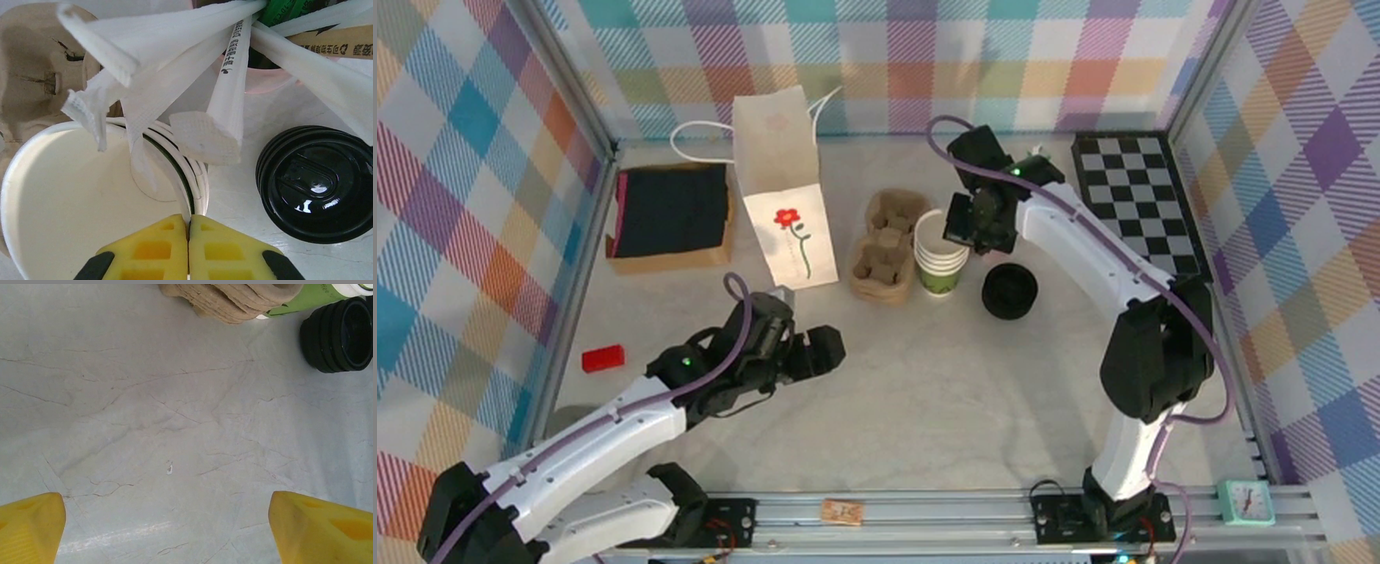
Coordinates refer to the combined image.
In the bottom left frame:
What distance is the lids at pixel (339, 334) from the robot's fingertips? (in centimetres)
About 31.1 cm.
